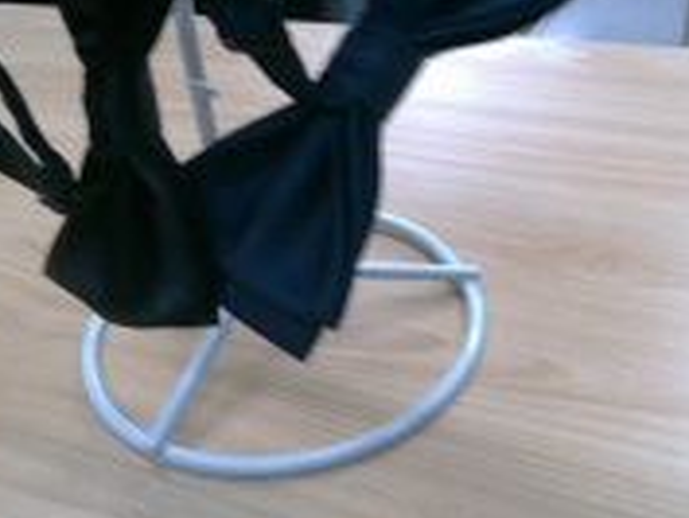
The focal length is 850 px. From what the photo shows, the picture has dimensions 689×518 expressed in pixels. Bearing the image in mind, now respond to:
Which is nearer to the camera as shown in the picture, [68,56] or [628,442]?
[628,442]

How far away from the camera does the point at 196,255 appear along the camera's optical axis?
0.596 feet

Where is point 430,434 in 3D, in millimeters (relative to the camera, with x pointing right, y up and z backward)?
(24, -51, -244)

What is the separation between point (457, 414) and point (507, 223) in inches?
4.00

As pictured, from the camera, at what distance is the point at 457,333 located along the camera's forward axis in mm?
279

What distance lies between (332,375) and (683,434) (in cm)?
10.2

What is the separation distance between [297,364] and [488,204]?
111mm

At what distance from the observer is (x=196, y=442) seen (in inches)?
9.80

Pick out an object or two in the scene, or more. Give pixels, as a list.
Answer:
- navy bow tie [344,138]

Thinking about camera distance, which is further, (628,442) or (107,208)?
(628,442)

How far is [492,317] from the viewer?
28.3 cm

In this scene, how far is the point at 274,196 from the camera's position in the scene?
0.586ft

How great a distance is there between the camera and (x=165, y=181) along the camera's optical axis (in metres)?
0.18

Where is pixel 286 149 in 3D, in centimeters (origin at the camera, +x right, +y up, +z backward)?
(-1.3, 2.3, -17.9)

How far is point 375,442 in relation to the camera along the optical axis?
23.9cm

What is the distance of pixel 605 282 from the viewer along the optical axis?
293mm

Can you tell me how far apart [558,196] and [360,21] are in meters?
0.19

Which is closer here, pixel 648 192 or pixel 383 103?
pixel 383 103
